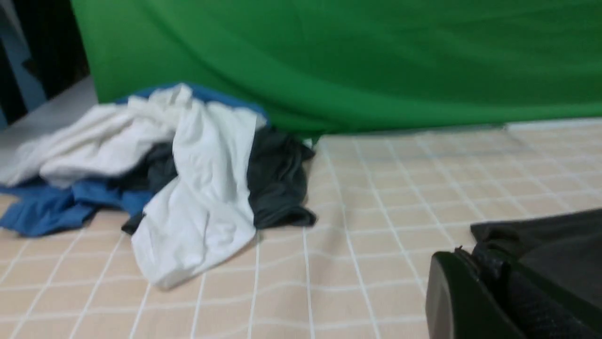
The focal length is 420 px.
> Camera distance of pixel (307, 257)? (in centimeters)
about 40 centimeters
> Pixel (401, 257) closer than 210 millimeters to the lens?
no
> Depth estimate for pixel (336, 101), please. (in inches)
about 26 inches
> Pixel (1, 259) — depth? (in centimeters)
about 43 centimeters
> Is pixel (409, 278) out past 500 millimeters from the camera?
no
